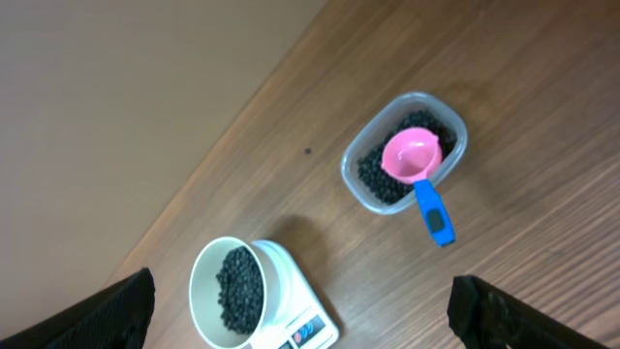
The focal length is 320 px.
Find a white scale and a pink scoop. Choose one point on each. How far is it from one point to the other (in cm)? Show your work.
White scale: pixel (302, 329), depth ≈ 49.3 cm
Pink scoop: pixel (412, 151), depth ≈ 43.2 cm
Gap across the image ≈ 31.4 cm
Depth gap = 49.3 − 43.2 = 6.1 cm
Total distance = √(gap across the image² + depth gap²) = √(31.4² + 6.1²) = 32.0 cm
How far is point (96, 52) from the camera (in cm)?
45.9
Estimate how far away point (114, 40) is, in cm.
46.0
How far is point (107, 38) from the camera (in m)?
0.45
